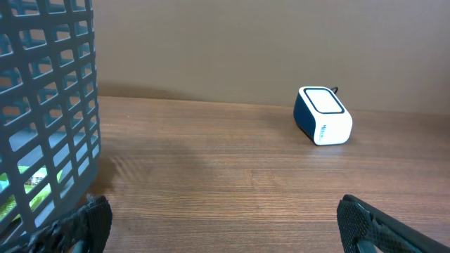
distance, fingertips to the white barcode scanner: 41.6 centimeters
the basket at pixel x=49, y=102 L-R distance from jaws: 16.1 centimeters left
the basket observed depth: 20.7 centimeters
